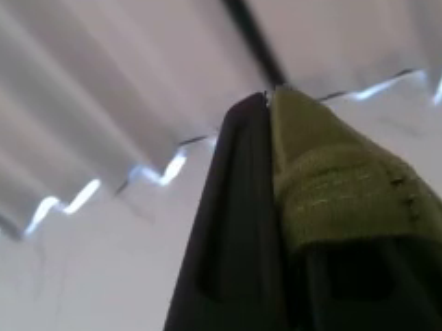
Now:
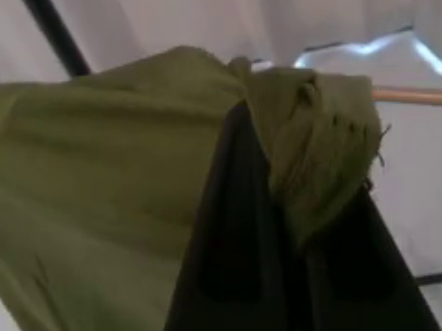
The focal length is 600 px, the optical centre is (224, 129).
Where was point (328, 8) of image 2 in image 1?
out of view
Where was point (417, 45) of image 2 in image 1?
out of view
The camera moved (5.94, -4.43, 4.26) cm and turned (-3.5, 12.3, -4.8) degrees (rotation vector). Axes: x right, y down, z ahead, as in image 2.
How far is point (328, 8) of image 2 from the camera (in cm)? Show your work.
Same point in image 1: out of view, so can't triangulate
Depth ≈ 148.5 cm
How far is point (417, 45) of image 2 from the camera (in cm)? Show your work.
Same point in image 1: out of view, so can't triangulate
Depth ≈ 154.9 cm
